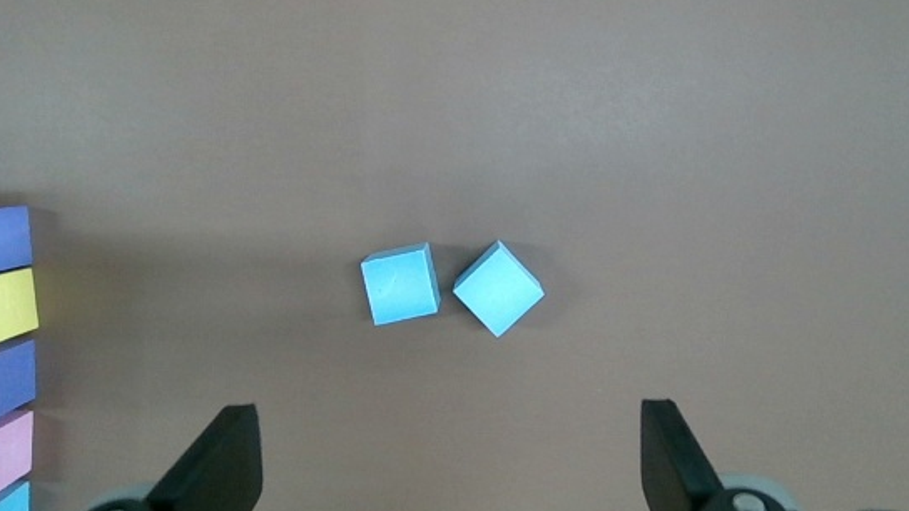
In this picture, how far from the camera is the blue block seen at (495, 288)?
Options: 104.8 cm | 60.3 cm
60.3 cm
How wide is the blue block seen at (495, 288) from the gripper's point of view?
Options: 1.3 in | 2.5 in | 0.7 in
2.5 in
